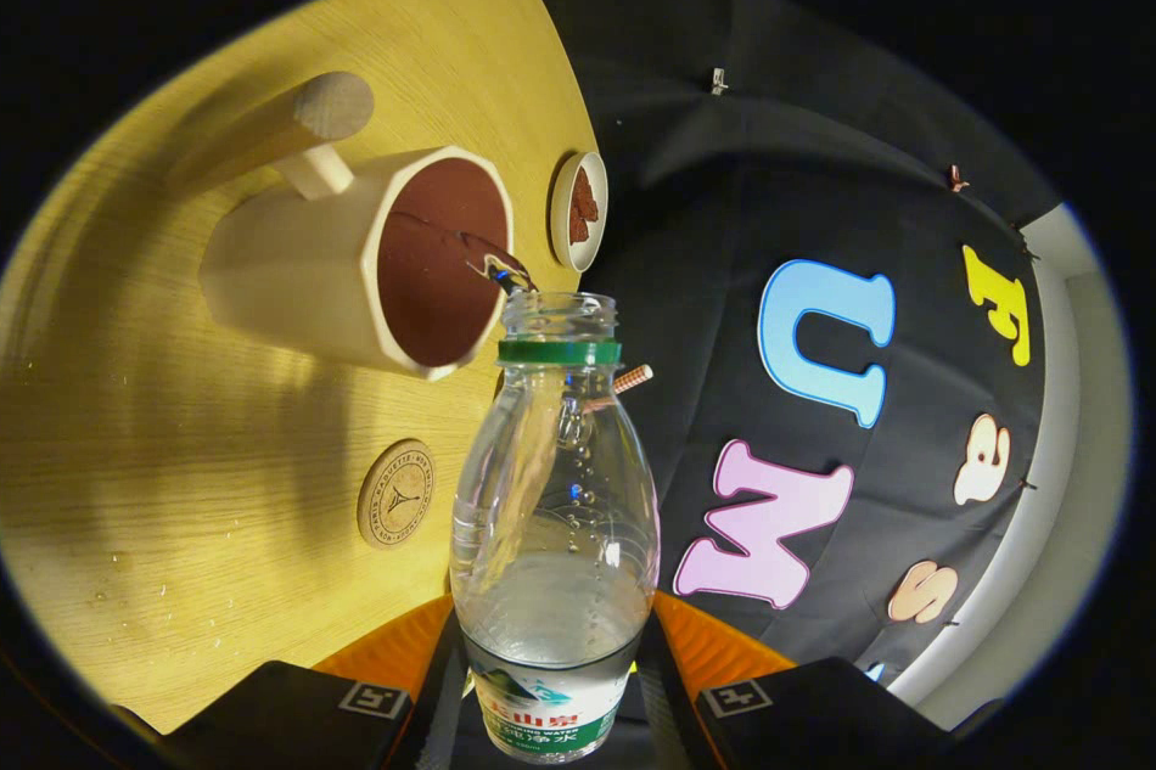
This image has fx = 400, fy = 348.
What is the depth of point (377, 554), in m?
0.254
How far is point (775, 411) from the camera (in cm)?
60.9
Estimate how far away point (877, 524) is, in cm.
58.8
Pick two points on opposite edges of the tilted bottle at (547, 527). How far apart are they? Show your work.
Physical span ≈ 5.4 cm
Opposite edges: (453, 522), (657, 533)
Apparent span = √((657 − 453)² + (533 − 522)²) = 204 px
